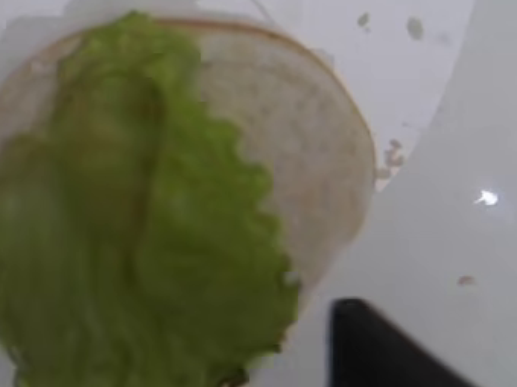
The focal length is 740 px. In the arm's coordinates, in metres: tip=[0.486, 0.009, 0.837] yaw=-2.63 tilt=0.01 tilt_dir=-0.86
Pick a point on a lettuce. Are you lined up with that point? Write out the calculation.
Lettuce: pixel (130, 251)
Spot straight below the gripper: (155, 316)
Gap right in the image ≈ -0.004 m
Gap up in the image ≈ 0.013 m
Image right, in the arm's axes = (cos(yaw), sin(yaw)) = (cos(-2.63), sin(-2.63)) = (-0.872, -0.490)
Image up, in the arm's axes = (-sin(yaw), cos(yaw)) = (0.490, -0.872)
Move = gap right * image right + gap up * image up = -0.004 * (-0.872, -0.490) + 0.013 * (0.490, -0.872) = (0.010, -0.009) m
Target = tip + move = (0.486, 0.009) + (0.010, -0.009) = (0.496, 0.000) m
Distance to move = sqrt(0.010^2 + (-0.009)^2) = 0.013 m
Lined up (within 0.02 m)? 0.013 < 0.02, so yes
